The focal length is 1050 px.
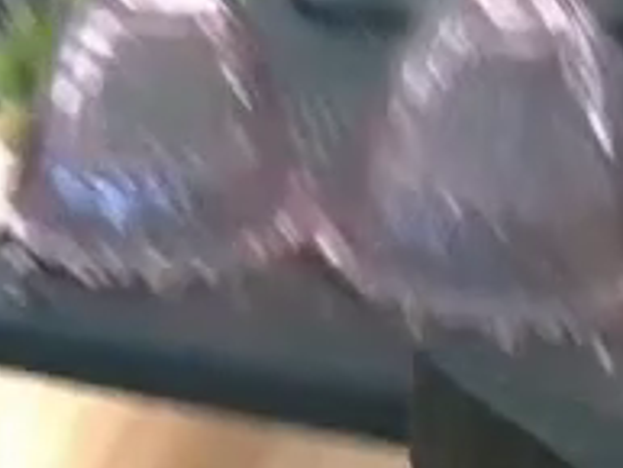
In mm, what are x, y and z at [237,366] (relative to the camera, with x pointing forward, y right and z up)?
(175, -13, -22)

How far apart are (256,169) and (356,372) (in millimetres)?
55

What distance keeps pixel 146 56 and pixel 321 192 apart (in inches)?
1.91

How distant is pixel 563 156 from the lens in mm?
192

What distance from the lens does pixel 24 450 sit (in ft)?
1.20

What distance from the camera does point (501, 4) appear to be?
7.67 inches

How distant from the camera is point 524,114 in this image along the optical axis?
192mm

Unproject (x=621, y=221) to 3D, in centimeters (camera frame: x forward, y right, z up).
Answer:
(19.6, 5.2, 0.2)

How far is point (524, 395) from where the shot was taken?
0.315 ft

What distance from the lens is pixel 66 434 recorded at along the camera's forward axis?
0.38 metres

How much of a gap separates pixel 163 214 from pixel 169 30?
3.6 centimetres

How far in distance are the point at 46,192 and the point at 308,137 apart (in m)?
0.09

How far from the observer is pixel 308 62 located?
1.115 feet

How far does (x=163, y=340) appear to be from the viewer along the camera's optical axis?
17.9 cm

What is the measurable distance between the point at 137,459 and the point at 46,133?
19.3 cm

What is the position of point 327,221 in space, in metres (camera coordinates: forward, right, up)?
(0.212, 0.002, 0.003)

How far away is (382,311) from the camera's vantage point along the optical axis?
7.45 inches

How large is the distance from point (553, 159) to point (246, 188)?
5.6cm
